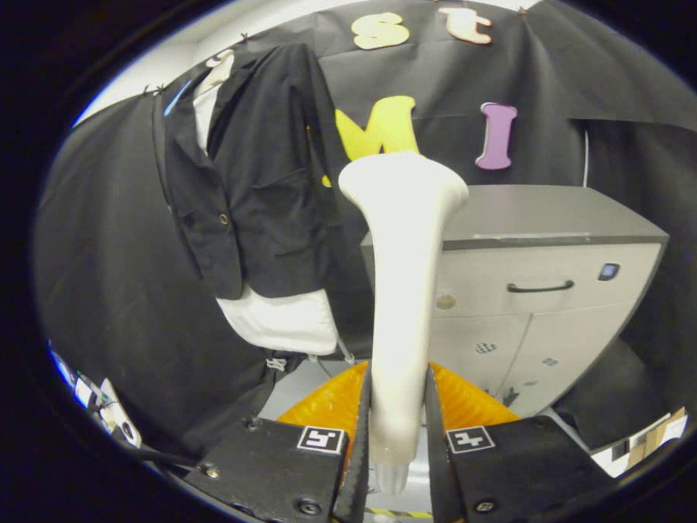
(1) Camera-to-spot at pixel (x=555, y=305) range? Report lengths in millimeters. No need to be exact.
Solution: 286
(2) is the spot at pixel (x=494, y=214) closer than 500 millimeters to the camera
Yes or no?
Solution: yes
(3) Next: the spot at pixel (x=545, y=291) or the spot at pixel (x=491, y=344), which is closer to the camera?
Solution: spot at pixel (x=545, y=291)
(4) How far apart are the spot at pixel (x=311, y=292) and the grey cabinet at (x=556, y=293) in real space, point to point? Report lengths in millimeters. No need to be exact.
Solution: 421
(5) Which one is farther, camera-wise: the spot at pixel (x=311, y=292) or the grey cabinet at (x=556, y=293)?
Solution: spot at pixel (x=311, y=292)
